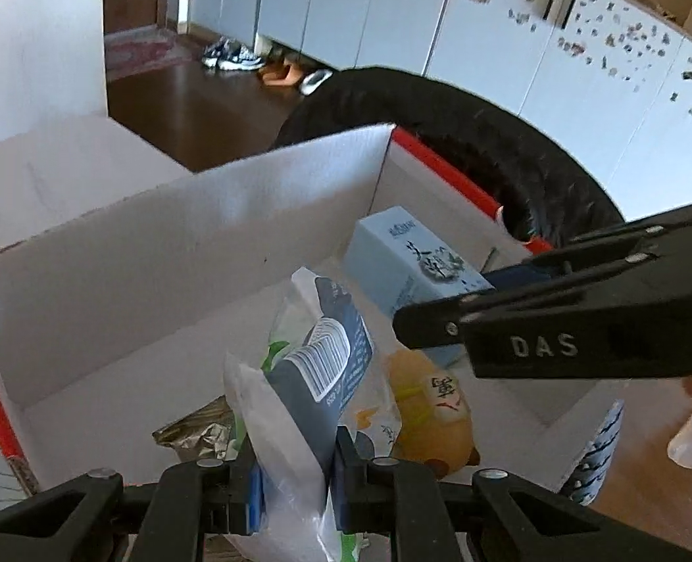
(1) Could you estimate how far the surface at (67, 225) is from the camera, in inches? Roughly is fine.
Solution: 8 in
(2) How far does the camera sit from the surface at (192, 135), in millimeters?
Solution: 1862 mm
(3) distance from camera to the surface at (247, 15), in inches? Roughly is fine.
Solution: 91 in
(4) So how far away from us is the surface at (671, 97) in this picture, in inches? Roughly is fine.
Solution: 49 in
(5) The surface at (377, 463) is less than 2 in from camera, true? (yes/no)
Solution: no
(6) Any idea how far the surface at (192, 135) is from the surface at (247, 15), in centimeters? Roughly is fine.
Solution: 94 cm
